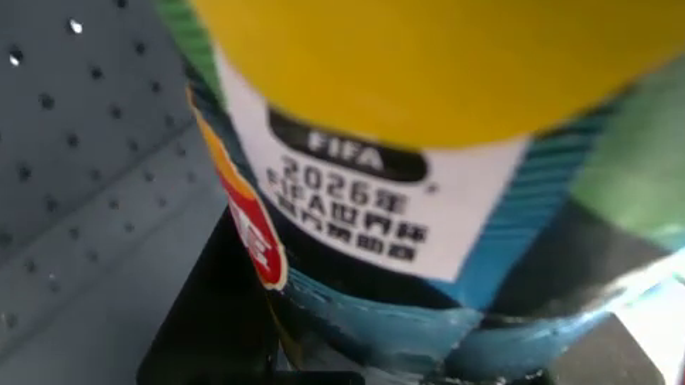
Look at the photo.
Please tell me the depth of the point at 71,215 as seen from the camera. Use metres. 0.237 m
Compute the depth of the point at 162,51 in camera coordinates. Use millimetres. 234 mm
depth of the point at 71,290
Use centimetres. 26.0 cm
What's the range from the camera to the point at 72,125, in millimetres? 213 mm
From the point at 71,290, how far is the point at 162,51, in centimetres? 14.3 cm
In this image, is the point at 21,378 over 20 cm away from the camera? yes
